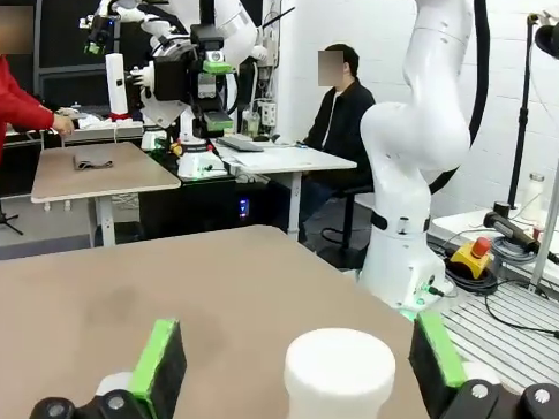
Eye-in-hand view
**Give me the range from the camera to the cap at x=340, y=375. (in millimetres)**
Around 173 millimetres.

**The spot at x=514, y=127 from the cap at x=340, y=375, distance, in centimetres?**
I get 285.3 centimetres.

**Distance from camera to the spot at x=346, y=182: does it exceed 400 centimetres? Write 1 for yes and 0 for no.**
0

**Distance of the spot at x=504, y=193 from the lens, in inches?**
I'd say 103.2 inches.

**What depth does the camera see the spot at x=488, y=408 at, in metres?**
0.082 metres or so.

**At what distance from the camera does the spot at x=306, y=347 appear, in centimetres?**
Depth: 19.5 centimetres.

